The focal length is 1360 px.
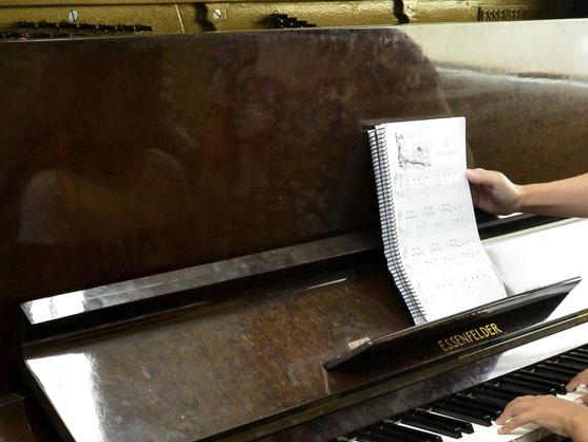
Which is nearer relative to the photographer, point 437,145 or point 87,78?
point 87,78

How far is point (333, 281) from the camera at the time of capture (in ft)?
7.70

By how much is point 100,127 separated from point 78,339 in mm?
303

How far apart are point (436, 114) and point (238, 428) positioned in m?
0.80

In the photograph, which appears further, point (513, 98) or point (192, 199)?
point (513, 98)

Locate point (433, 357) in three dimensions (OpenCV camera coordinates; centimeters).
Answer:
(24, 23, 231)

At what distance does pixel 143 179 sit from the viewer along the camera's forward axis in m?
2.05

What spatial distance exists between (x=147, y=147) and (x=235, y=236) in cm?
25

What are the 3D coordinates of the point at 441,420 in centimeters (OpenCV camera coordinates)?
(24, 33, 221)

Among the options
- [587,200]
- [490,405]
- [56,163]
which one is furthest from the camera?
[587,200]

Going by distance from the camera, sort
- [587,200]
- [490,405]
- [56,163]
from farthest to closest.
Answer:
[587,200], [490,405], [56,163]

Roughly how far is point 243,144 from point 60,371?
497 mm

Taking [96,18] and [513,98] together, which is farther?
[513,98]

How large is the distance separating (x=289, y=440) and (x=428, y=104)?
2.44 feet

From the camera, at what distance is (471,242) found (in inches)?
99.0

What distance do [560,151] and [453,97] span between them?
405 mm

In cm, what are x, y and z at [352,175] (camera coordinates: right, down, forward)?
(10, -8, 238)

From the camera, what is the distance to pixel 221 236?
218 centimetres

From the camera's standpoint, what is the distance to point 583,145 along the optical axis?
292 centimetres

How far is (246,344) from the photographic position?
2127 millimetres

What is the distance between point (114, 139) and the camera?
1992 millimetres

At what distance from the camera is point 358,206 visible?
94.7 inches

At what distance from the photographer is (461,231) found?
2.50 m
